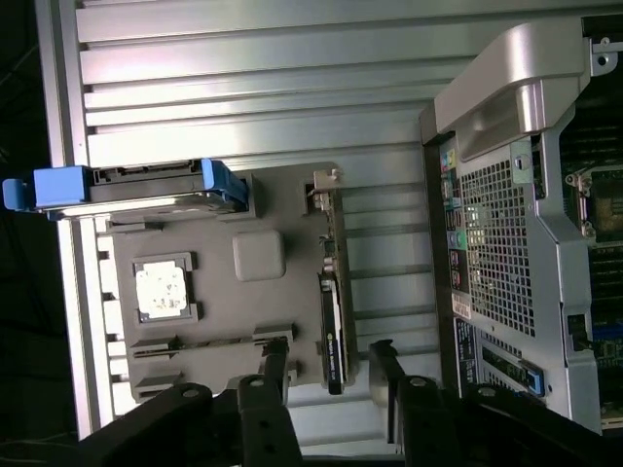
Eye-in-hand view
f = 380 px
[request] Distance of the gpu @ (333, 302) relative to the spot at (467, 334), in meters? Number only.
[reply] 0.153
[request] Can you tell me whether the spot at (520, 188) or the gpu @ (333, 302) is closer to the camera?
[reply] spot at (520, 188)
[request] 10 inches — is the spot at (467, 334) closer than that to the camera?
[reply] No
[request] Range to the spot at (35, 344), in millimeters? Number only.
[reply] 1224
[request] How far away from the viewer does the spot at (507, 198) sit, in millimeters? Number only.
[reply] 246
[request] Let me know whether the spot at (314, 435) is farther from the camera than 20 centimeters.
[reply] Yes
